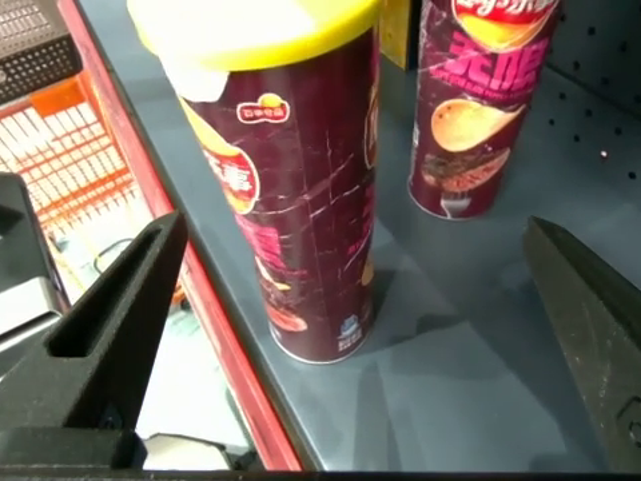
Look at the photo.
The spot at (6, 319) is how far from the camera? I need it in meters. Leave out the unit. 0.461
The spot at (608, 314) is how far from the camera? I need it in meters. Leave out the unit. 0.082
The spot at (597, 94) is how far from the camera? I need it in meters. Leave out the unit. 0.332
The spot at (167, 283) is how far from the camera? I need it in meters. Leave out the unit. 0.103
The spot at (80, 392) is how far from the camera? I need it in meters. Leave out the unit. 0.068
The spot at (536, 325) is how far from the camera? I need it in meters. Leave out the unit. 0.285
Give me the range from the camera to the spot at (257, 40). I need it in meters. Leave out the unit. 0.108
how far away is the spot at (6, 319) from the spot at (597, 94)
I need it in meters. Leave out the unit. 0.594
